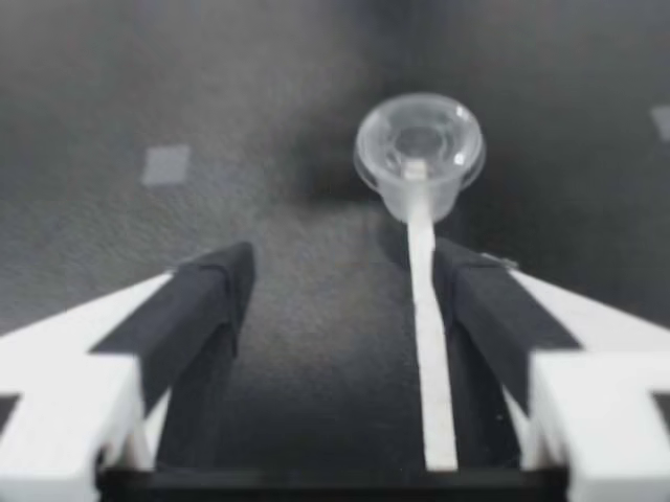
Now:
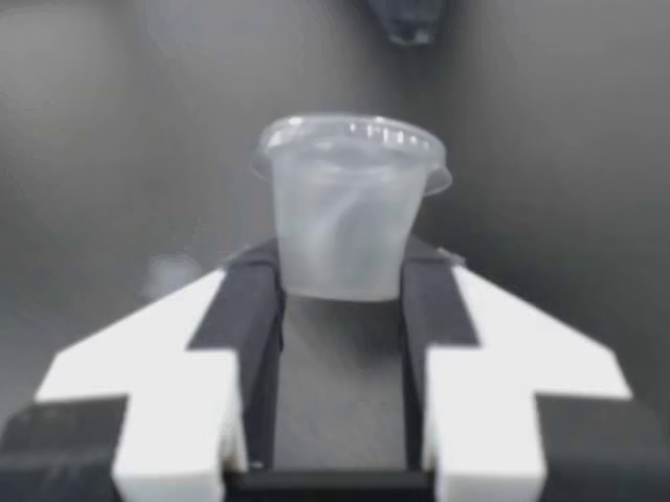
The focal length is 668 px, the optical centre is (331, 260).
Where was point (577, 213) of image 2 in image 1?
[556, 103]
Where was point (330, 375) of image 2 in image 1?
[327, 260]
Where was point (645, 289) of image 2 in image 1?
[618, 174]
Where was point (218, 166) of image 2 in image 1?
[200, 56]
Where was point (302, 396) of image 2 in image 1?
[302, 279]
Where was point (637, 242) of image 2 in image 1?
[611, 130]
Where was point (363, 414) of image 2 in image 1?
[361, 294]
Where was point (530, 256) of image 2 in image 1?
[512, 145]
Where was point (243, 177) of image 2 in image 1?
[227, 66]
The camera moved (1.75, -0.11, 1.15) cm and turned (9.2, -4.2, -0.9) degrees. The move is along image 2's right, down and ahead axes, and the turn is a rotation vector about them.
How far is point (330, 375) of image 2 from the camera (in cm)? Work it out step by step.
Match in image 1: (327, 260)
Lens distortion: small
With the camera's turn undone = (327, 260) rotated by (-9.2, 4.2, 0.9) degrees = (376, 369)
Parallax in x = 376 - 330 = 46 px
Pixels from centre = 376 - 331 = 45 px
Depth = (focal length * move right - pixels from centre * move ahead) / parallax = (668 * 1.75 - 45 * 1.15) / 46 = (1169 - 51.75) / 46 = 1117.25 / 46 = 24.3 cm
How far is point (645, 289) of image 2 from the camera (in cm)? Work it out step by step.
Match in image 1: (618, 174)
Lens distortion: small
With the camera's turn undone = (618, 174) rotated by (-9.2, 4.2, 0.9) degrees = (676, 286)
Parallax in x = 676 - 645 = 31 px
Pixels from centre = 676 - 331 = 345 px
Depth = (focal length * move right - pixels from centre * move ahead) / parallax = (668 * 1.75 - 345 * 1.15) / 31 = (1169 - 396.75) / 31 = 772.25 / 31 = 24.9 cm
